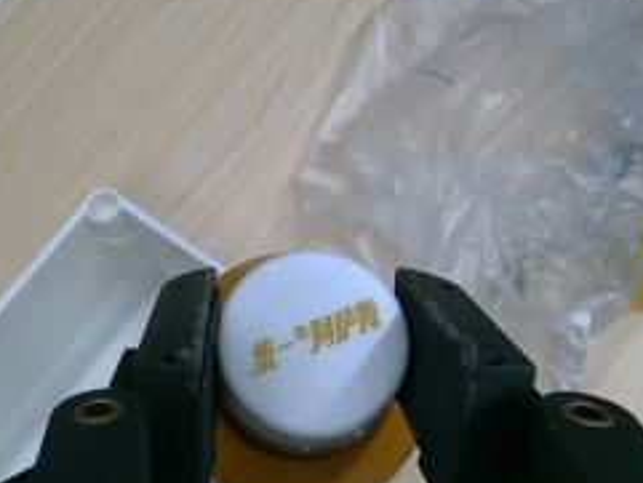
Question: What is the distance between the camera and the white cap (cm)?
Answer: around 9.0 centimeters

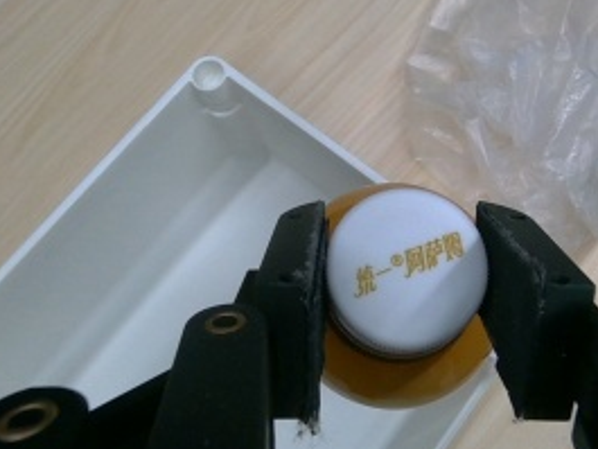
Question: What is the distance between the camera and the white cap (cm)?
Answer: around 9.0 centimeters

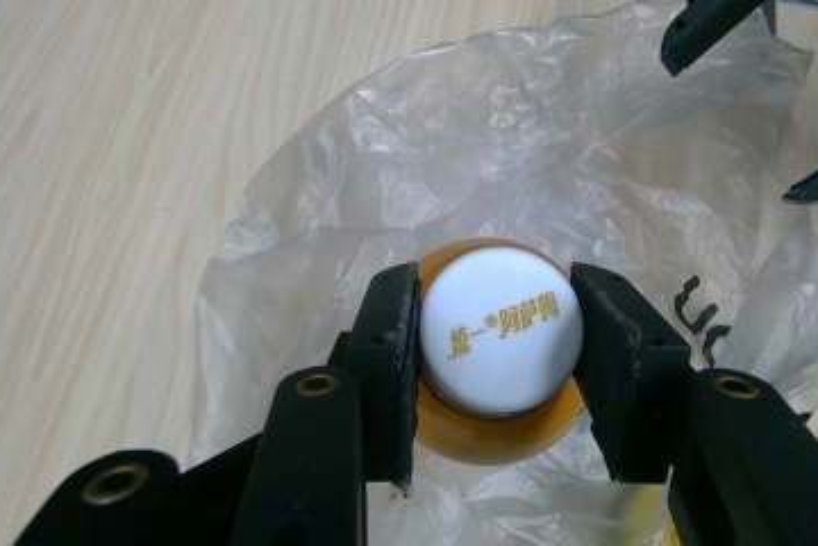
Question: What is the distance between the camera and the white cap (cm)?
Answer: around 9.1 centimeters

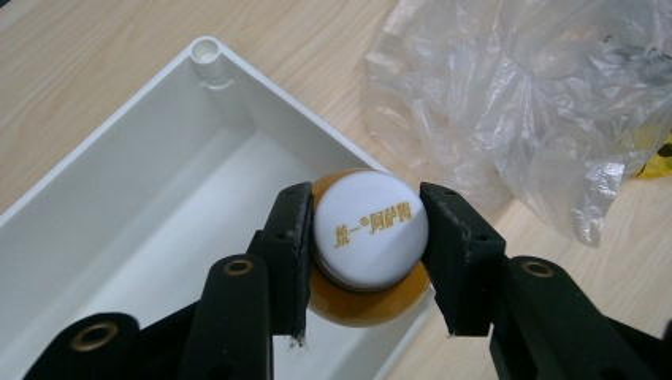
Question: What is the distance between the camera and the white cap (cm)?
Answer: around 8.9 centimeters

